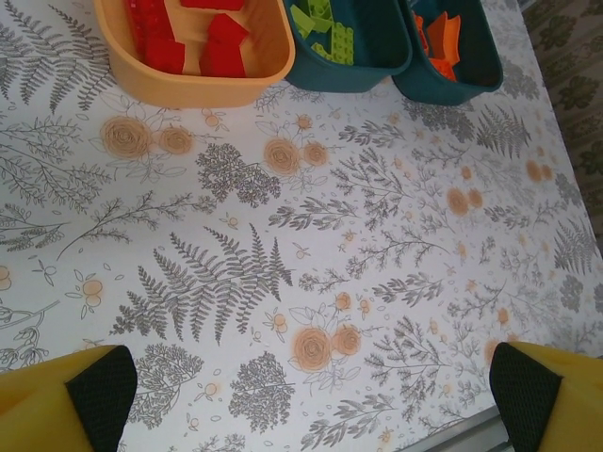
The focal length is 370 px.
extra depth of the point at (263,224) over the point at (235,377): 4.7 cm
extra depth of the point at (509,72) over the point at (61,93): 35.9 cm
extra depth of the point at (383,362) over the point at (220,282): 5.8 cm
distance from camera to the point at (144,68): 27.2 cm
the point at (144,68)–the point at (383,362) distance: 34.5 cm
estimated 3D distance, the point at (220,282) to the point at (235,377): 8.0 cm
